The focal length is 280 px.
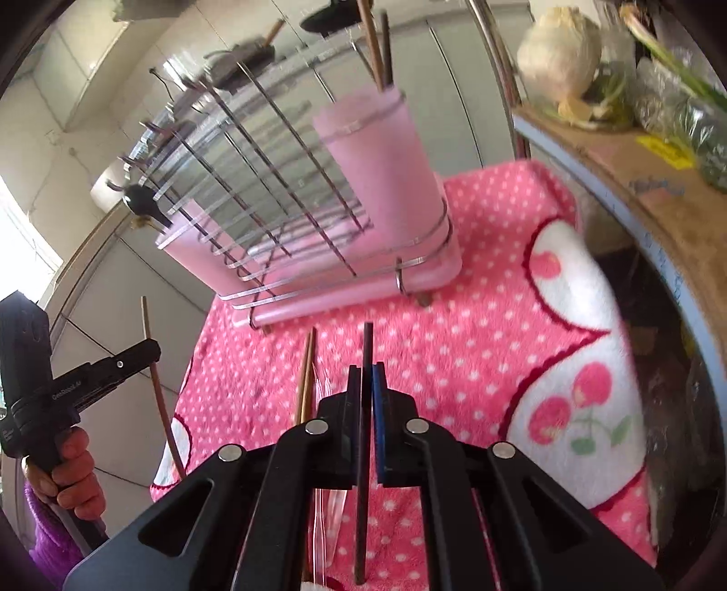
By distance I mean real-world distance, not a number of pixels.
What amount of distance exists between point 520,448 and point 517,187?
0.252 meters

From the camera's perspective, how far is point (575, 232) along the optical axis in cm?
19.3

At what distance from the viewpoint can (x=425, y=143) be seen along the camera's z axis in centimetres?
86.4

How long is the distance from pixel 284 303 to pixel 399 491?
204 millimetres

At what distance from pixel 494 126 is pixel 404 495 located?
106.6cm

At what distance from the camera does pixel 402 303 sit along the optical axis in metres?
0.254

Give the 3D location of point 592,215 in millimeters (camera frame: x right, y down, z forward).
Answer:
(424, -157, 377)

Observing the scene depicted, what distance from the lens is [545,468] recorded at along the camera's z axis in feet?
0.406

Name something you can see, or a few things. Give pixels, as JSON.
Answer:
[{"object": "dark chopstick", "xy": [365, 350]}]

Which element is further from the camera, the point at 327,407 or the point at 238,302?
the point at 238,302

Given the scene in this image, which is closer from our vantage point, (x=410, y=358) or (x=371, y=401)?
(x=371, y=401)

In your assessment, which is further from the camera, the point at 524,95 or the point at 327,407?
the point at 524,95

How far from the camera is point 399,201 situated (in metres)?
0.177

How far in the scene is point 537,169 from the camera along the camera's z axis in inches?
10.40

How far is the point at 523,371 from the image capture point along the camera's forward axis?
165 millimetres

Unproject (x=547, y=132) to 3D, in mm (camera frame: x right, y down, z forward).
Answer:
(255, -234, 278)

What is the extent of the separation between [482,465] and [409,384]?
0.138 m

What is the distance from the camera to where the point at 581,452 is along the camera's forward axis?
4.54 inches
